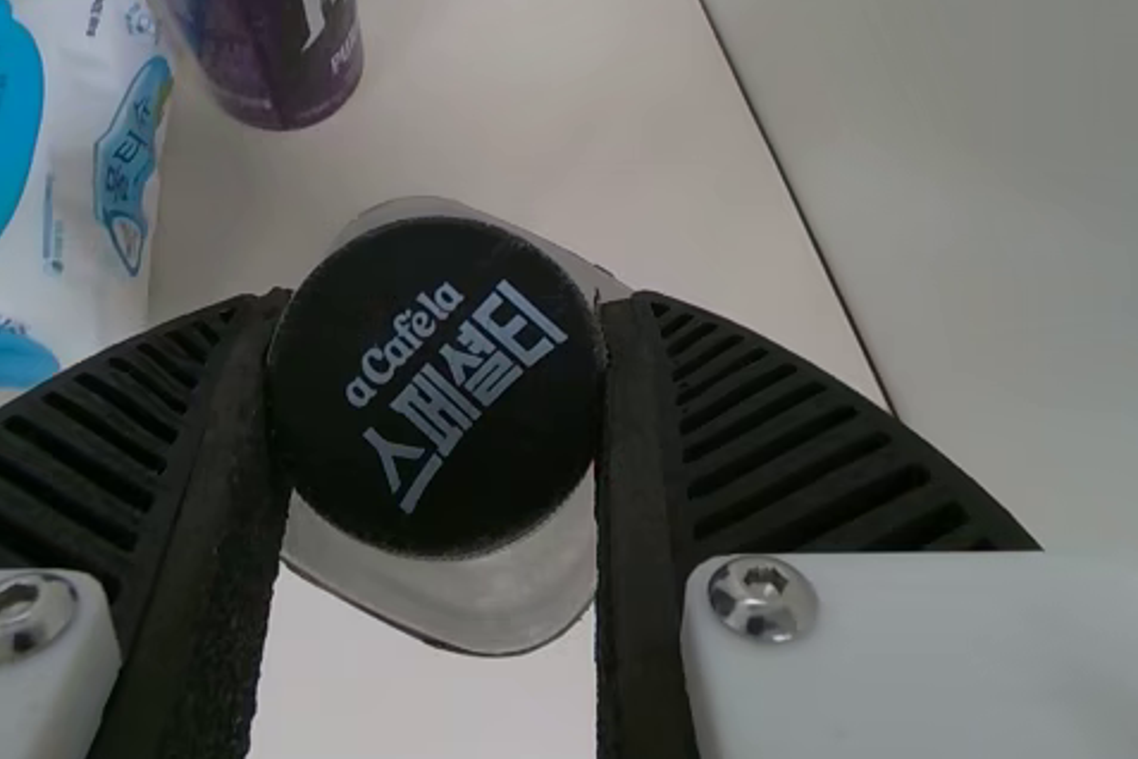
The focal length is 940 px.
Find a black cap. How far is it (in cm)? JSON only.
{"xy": [433, 402], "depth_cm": 10.1}
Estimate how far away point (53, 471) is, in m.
0.083
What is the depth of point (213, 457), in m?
0.088
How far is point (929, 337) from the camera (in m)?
0.299
